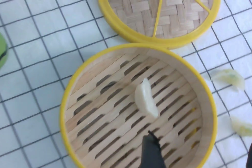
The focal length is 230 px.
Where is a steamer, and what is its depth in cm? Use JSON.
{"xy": [63, 115], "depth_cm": 30.6}
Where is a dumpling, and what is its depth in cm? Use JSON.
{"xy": [145, 101], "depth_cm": 32.9}
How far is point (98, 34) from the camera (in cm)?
41.4
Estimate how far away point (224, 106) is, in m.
0.418
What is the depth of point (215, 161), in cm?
39.6
